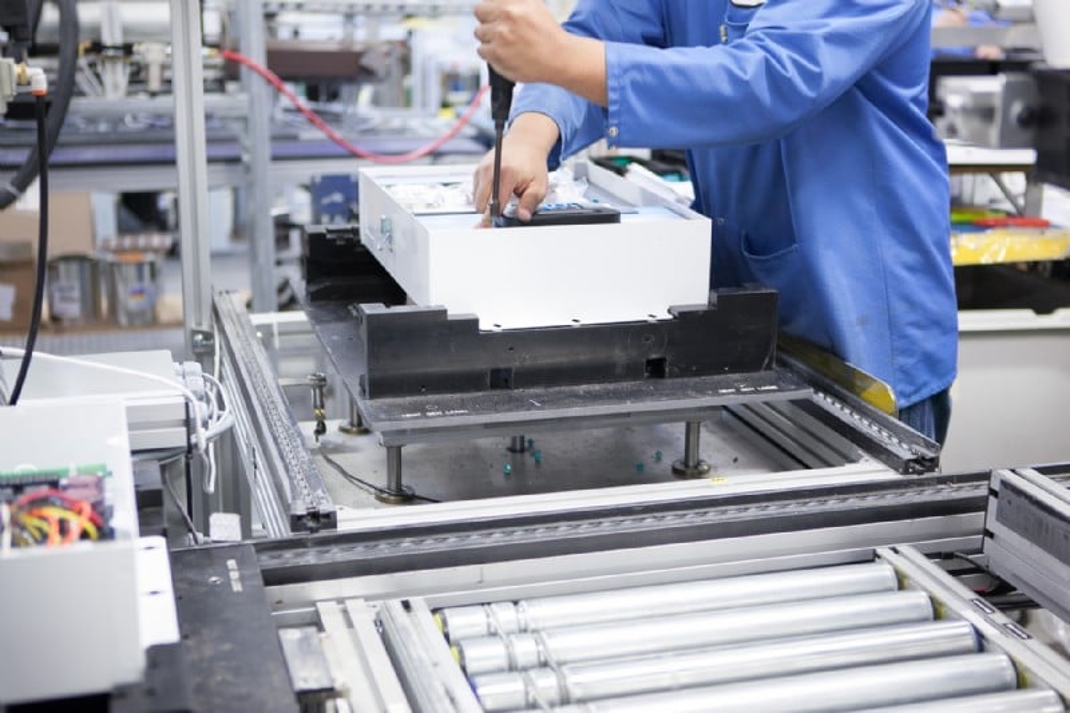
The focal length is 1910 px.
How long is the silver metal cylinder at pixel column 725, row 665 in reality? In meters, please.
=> Around 0.452 meters long.
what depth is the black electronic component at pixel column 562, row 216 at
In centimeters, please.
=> Around 214.7 centimeters.
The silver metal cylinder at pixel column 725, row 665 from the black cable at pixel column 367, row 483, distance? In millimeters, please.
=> Around 649 millimeters.
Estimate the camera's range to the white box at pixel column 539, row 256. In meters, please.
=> The camera is 2.117 meters from the white box at pixel column 539, row 256.
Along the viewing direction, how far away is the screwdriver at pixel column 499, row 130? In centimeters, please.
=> The depth is 217.2 centimeters.
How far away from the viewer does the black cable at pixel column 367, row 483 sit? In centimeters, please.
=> About 223.9 centimeters from the camera.
